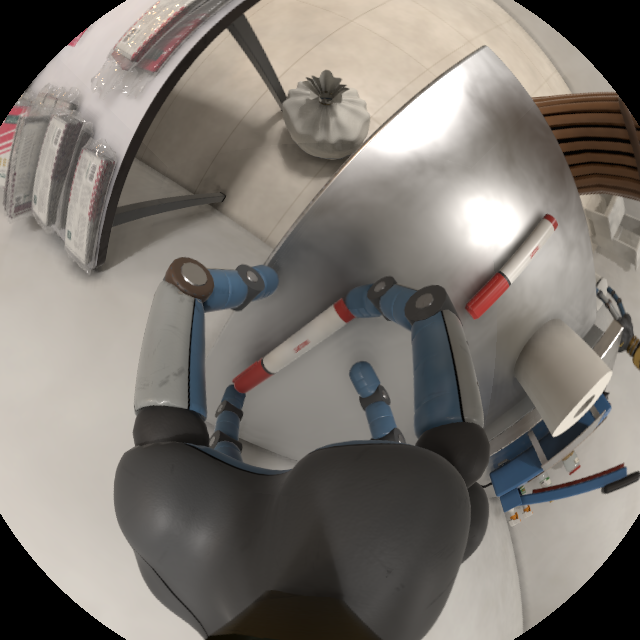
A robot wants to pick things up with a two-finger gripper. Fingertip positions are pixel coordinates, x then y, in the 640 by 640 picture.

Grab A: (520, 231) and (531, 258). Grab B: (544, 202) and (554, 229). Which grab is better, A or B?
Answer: A

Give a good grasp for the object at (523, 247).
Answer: [[493, 252], [519, 278]]

